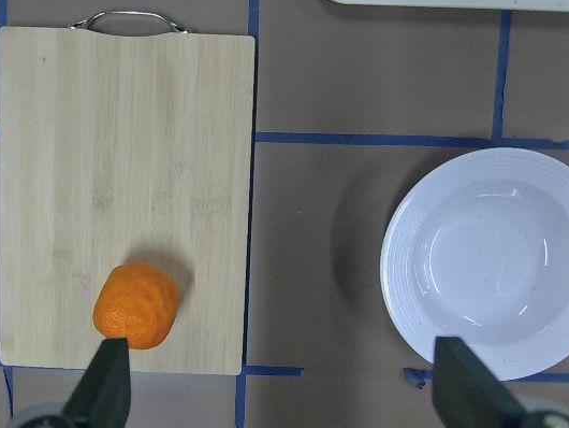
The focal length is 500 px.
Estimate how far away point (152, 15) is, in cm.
47.2
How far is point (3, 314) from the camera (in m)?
0.492
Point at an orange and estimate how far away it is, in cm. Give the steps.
Location: (139, 301)
Edges: (102, 289), (173, 320)
Apparent span = sqrt((173 - 102)^2 + (320 - 289)^2) = 77 px
True span: about 6.9 cm
Distance from the camera = focal length * true span / apparent span = 500 * 6.9 / 77 = 44.8 cm
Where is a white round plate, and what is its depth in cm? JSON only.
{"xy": [479, 255], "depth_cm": 49.2}
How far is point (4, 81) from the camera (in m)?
0.468
